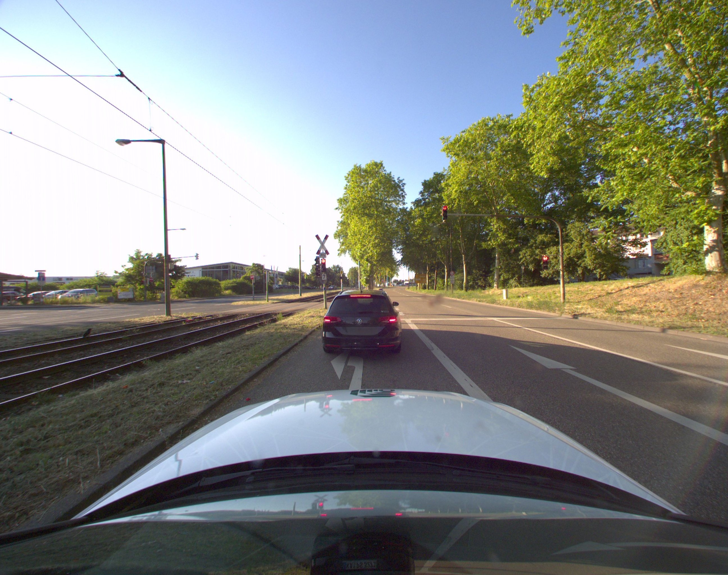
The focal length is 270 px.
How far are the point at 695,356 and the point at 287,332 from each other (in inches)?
374

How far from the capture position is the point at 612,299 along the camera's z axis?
14.3 m

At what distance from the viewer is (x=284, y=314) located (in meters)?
14.8

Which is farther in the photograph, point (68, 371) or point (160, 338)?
point (160, 338)

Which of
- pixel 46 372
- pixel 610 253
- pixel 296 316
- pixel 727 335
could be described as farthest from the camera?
pixel 610 253

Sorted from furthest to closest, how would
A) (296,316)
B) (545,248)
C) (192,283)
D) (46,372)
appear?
(192,283), (545,248), (296,316), (46,372)

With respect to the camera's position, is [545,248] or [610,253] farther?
[545,248]

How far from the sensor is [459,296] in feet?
98.8

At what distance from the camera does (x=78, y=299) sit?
35175 mm

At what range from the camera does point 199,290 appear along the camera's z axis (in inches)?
1919

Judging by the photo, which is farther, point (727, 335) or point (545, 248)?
point (545, 248)

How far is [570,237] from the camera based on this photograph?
90.5 feet

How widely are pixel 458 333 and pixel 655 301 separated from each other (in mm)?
10343

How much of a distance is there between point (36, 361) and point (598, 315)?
1838cm

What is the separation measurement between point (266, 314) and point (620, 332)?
1572cm

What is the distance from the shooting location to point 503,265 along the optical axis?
35.7 meters

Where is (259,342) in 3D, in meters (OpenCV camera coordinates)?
(-2.83, 1.44, 7.03)

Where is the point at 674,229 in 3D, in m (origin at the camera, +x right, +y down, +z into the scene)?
(20.55, -3.76, 18.34)

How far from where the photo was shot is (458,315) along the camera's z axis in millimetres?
13428

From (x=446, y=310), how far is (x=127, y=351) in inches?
569

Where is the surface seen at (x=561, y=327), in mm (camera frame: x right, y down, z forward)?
(6733, 1435, 9546)

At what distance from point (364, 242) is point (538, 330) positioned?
34678 millimetres

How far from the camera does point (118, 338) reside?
28.9 ft
